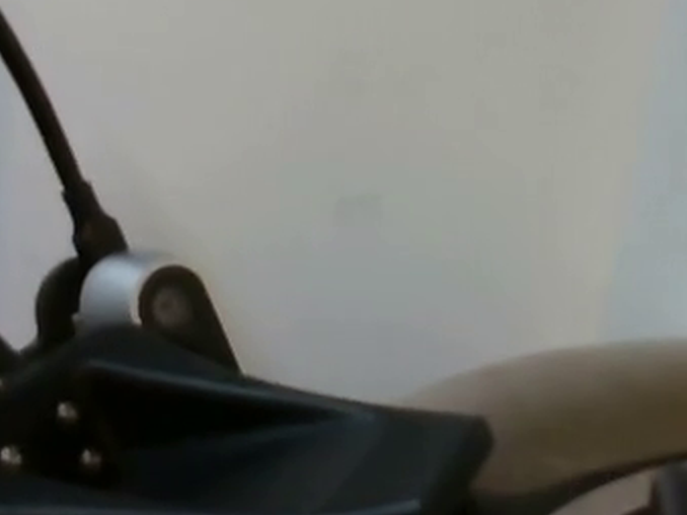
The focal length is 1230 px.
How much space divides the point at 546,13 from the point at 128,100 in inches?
9.37

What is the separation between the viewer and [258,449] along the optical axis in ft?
0.484

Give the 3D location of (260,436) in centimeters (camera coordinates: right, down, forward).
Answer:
(-1.0, 2.2, 15.0)

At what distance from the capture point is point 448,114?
0.700 metres

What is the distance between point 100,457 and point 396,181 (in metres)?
0.563

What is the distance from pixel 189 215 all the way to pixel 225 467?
0.576 m

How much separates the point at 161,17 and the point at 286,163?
10.6cm

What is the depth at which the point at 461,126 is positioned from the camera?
2.304 feet

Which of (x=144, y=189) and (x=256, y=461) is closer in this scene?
(x=256, y=461)

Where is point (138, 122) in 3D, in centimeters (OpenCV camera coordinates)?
(-11.4, -7.5, 69.6)

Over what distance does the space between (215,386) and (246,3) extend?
0.546 metres

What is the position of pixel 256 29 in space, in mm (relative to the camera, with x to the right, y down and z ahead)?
(-48, -126, 680)

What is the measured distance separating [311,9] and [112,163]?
0.141 metres

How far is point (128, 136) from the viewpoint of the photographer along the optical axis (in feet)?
2.290

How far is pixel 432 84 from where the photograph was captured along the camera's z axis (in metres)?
0.694

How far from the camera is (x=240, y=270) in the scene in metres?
0.726

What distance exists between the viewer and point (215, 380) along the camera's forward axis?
0.506 feet

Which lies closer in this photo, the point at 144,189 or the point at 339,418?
the point at 339,418

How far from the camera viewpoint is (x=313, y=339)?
2.433 feet

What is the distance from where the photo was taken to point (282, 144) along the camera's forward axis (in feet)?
2.304
